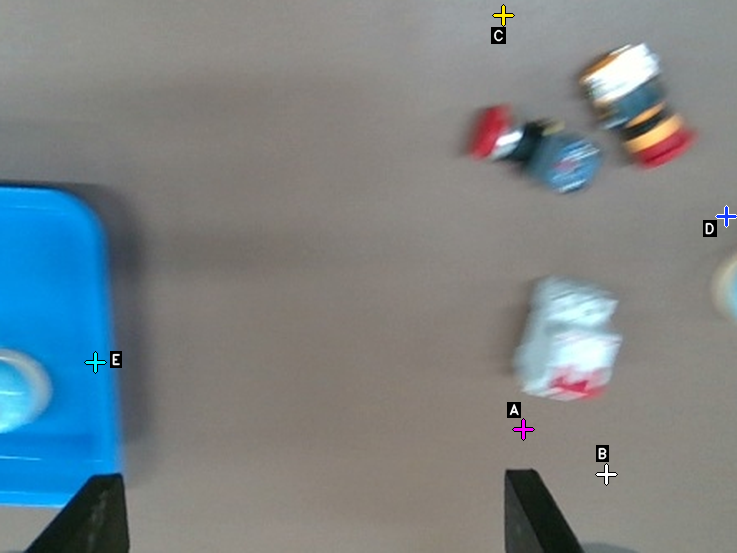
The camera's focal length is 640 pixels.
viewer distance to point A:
52.8 cm.
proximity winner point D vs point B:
Point D.
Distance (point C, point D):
21.8 cm.
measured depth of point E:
47.4 cm.
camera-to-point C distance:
41.8 cm.
